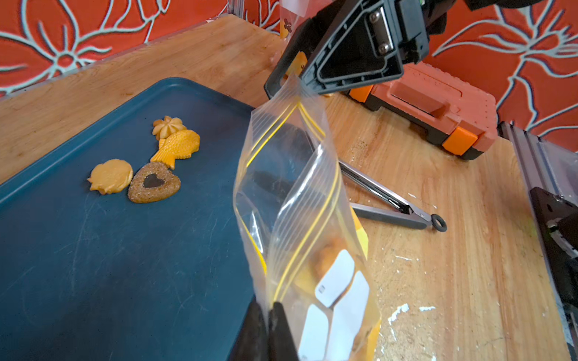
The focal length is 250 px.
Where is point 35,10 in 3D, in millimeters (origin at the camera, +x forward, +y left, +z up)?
(308, 351, 220)

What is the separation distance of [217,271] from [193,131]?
192 mm

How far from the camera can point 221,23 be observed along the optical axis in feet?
1.93

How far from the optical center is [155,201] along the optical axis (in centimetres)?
25.3

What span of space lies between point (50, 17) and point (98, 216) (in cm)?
31.6

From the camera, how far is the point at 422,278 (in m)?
0.29

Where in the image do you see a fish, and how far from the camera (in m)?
(177,148), 0.290 m

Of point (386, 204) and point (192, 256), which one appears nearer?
point (192, 256)

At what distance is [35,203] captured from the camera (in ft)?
0.73

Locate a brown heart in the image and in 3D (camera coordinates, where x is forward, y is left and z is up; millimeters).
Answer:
(154, 187), at (252, 144, -7)

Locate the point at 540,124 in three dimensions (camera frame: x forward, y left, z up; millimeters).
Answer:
(587, -550, 115)

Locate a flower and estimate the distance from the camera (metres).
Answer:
[169,127], 0.309 metres

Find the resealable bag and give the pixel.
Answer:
[294, 197]

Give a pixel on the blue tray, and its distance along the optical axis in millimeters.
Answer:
[27,266], 190 millimeters

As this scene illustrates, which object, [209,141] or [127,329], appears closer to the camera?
[127,329]

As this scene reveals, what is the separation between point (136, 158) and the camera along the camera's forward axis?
0.28m

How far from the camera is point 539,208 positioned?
41.9cm

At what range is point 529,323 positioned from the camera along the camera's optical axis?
11.46 inches

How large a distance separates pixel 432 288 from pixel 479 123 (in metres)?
0.29

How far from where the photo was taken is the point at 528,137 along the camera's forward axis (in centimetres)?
58.6

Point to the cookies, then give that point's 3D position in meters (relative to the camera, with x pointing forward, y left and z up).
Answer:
(154, 165), at (0.270, 0.154, 0.017)

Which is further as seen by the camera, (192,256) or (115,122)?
(115,122)

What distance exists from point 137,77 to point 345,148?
1.168ft
